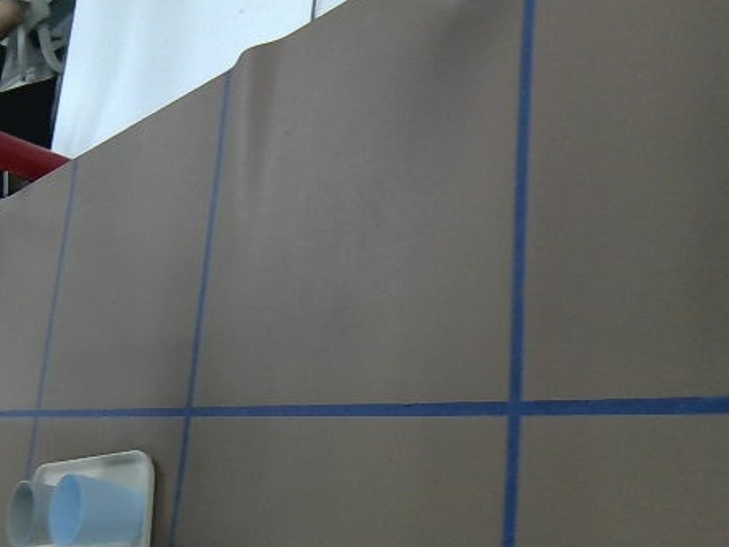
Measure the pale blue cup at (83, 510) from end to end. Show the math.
Physical size ≈ 10.1 cm
Endpoints: (49, 510), (142, 510)
Size in pixels = 142 − 49 = 93 px
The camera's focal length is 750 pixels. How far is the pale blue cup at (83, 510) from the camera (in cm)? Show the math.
Distance = focal length × physical size ÷ size in pixels = 750 × 10.1 ÷ 93 = 81.5 cm
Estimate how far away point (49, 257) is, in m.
1.167
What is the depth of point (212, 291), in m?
0.805
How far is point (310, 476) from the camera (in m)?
0.637
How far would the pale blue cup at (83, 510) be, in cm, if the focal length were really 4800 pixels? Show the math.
Distance = focal length × physical size ÷ size in pixels = 4800 × 10.1 ÷ 93 = 521.3 cm
